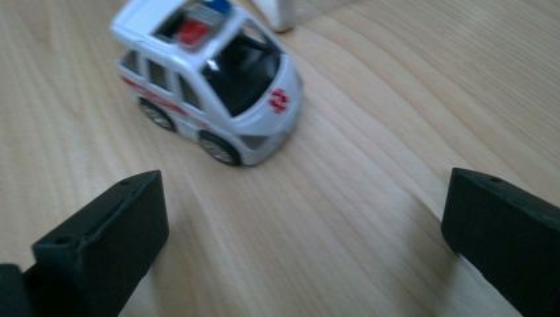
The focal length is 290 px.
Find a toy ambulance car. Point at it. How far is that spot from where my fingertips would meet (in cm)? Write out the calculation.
Where the fingertips would meet: pixel (302, 175), depth: about 11.2 cm
Toy ambulance car: pixel (205, 64), depth: about 8.5 cm
Ahead = object depth - fingertip depth = 8.5 - 11.2 = -2.7 cm
Right of the fingertips: about -3.1 cm
Down from the fingertips: about -3.5 cm
Total distance = sqrt(ahead^2 + right^2 + down^2) = sqrt((-2.7)^2 + (-3.1)^2 + (-3.5)^2) = 5.4 cm
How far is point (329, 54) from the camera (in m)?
0.133
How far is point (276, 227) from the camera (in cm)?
9.7
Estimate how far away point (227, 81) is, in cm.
8.8
